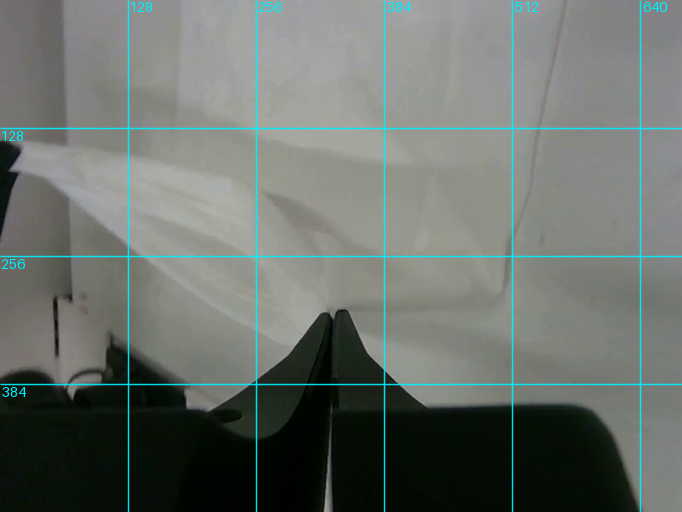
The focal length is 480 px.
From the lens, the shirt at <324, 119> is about 30.1 centimetres away.
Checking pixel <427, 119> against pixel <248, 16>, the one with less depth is pixel <427, 119>.
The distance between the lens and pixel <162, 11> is 44.0 centimetres.
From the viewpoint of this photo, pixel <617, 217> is 18.8 centimetres away.
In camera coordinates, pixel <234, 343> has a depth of 39.4 centimetres.
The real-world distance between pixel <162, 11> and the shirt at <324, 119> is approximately 24.7 centimetres.
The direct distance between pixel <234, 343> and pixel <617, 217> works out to 29.7 centimetres.
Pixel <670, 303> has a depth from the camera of 17.8 centimetres.
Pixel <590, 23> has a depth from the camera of 19.0 centimetres.
